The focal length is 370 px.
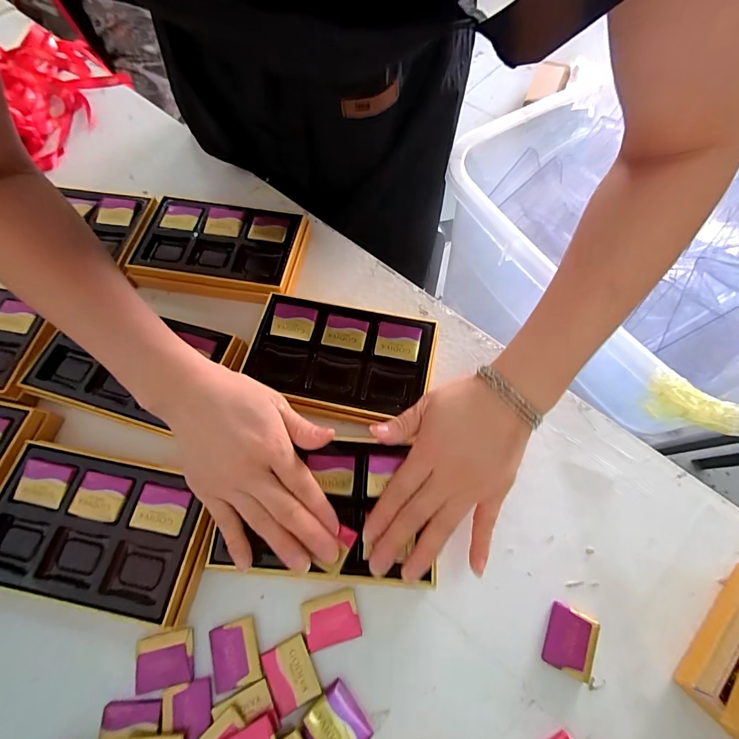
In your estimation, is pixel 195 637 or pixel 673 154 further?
pixel 195 637

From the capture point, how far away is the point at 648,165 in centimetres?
24.7

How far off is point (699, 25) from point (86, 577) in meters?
0.511

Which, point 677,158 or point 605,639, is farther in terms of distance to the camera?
point 605,639

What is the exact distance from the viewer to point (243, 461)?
0.246 m

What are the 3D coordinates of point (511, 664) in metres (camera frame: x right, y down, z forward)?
(0.101, 0.210, 0.267)

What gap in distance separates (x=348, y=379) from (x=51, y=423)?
267 mm

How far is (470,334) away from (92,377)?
1.149 feet

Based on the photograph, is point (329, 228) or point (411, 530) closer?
point (411, 530)

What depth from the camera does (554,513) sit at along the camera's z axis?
1.015ft

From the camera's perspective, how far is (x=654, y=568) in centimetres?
29.3

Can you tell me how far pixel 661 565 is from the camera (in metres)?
0.294

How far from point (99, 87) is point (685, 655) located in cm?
91.4

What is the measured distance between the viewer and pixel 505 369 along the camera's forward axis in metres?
0.272

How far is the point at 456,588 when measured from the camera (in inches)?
11.20

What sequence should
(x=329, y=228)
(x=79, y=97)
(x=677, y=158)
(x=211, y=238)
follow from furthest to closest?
(x=79, y=97), (x=329, y=228), (x=211, y=238), (x=677, y=158)

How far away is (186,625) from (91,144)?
23.53 inches

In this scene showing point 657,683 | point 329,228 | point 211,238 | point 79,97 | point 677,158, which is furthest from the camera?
point 79,97

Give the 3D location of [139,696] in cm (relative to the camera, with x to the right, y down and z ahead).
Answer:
(-16.0, 22.7, 26.1)

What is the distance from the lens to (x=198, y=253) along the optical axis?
0.391m

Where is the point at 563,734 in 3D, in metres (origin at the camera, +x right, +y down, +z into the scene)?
(0.130, 0.244, 0.251)

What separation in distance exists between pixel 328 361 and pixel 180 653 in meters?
0.241

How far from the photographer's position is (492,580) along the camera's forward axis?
0.287 meters
